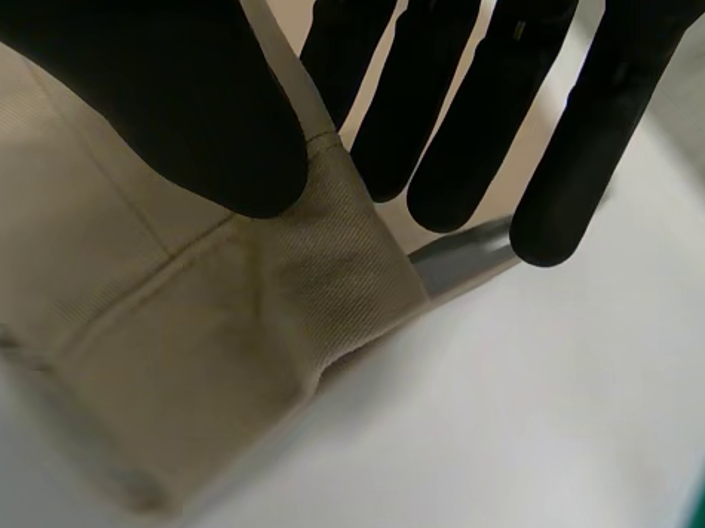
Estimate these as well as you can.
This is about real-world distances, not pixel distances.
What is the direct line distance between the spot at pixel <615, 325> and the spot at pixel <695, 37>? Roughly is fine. 37 centimetres
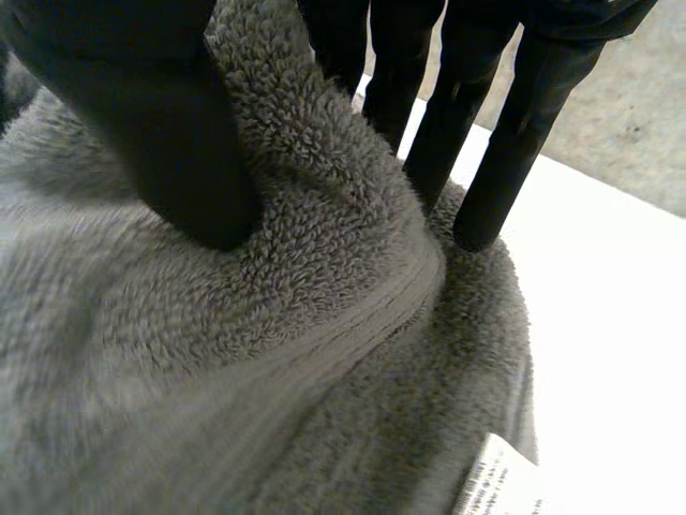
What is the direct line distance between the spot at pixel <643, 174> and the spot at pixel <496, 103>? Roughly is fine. 22 centimetres
